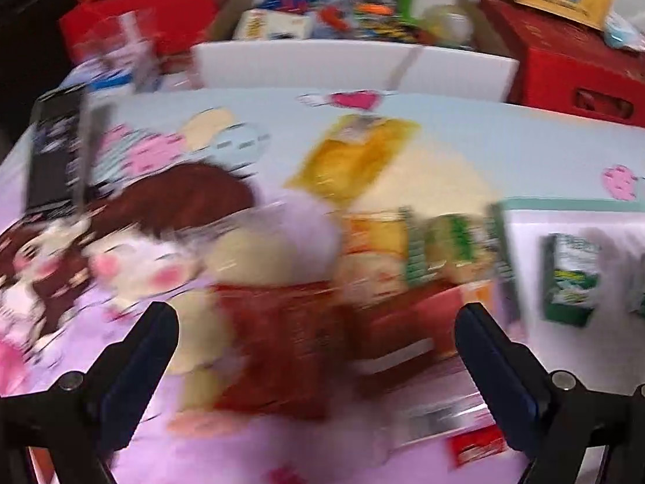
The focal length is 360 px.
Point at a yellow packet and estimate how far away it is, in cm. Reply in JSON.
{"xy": [353, 156], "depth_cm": 26.5}
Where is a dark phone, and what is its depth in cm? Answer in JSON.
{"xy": [57, 151], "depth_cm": 29.5}
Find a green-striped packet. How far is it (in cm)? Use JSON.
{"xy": [444, 244], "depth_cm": 22.6}
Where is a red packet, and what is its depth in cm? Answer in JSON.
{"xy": [281, 336], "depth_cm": 17.2}
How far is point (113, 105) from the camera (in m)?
0.40
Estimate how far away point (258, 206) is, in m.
0.29
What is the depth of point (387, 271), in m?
0.22
